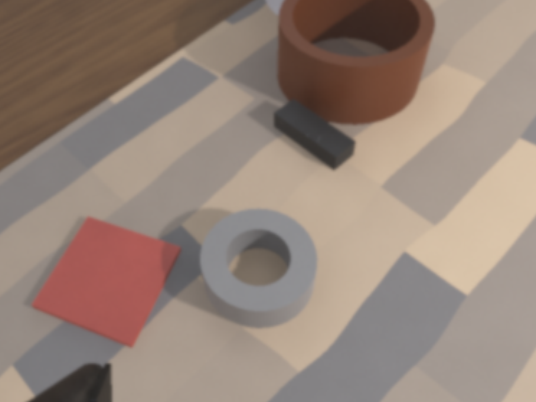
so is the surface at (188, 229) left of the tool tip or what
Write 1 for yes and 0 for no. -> 1
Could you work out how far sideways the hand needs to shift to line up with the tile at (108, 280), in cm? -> Probably 7.8 centimetres left.
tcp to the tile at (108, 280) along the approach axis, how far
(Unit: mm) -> About 175 millimetres, forward only.
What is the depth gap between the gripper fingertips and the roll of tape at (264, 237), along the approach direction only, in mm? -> 176 millimetres.
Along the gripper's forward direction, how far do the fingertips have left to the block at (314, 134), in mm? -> That'd be 219 millimetres.
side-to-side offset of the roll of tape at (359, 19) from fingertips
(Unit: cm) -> Probably 7.9 centimetres right.
